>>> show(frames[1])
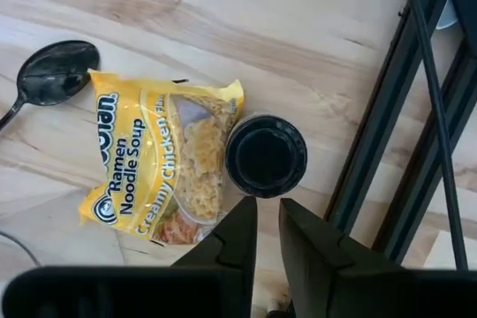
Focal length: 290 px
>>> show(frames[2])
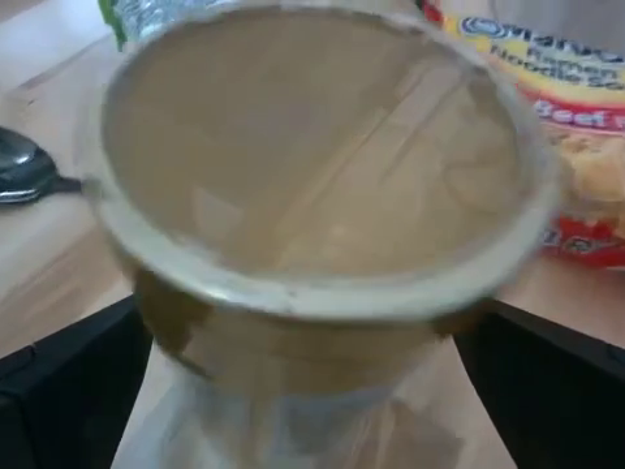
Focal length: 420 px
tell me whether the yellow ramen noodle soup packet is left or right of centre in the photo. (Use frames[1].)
Left
